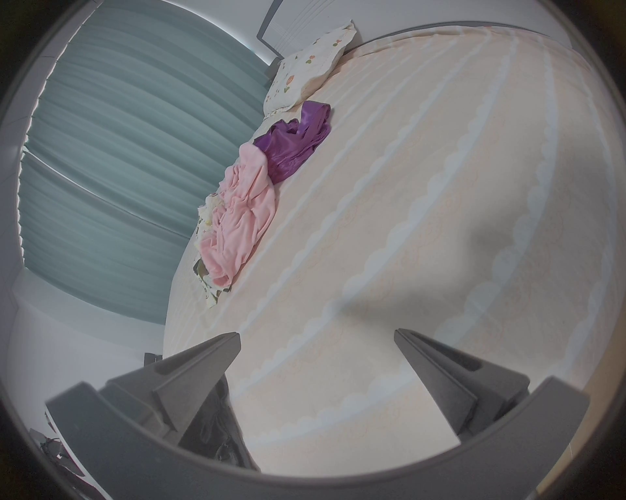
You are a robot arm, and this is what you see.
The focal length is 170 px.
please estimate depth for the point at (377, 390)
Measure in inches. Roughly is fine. 4 inches.
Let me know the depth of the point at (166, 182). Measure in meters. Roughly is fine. 1.10 meters.
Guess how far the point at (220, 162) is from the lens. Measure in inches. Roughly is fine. 49 inches.
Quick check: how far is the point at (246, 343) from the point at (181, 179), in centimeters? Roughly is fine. 158 centimeters.
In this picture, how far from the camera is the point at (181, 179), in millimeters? 1158 millimeters.
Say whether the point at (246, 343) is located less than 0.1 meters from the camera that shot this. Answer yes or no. No.
